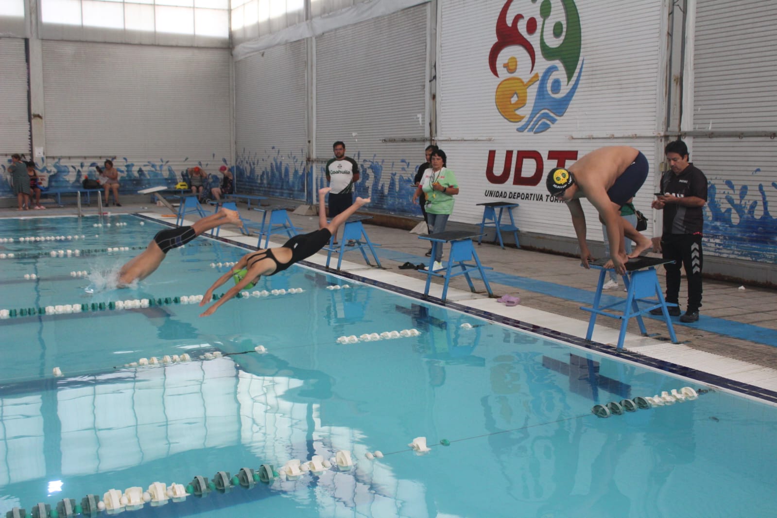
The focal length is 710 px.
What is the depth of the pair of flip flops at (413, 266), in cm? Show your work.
Opposite edges: (398, 266), (425, 267)
True size ≈ 37.7 cm
Apparent size = √((425 - 398)² + (267 - 266)²) = 27 px
Depth = focal length × true size / apparent size = 710 × 37.7 / 27 = 991.4 cm
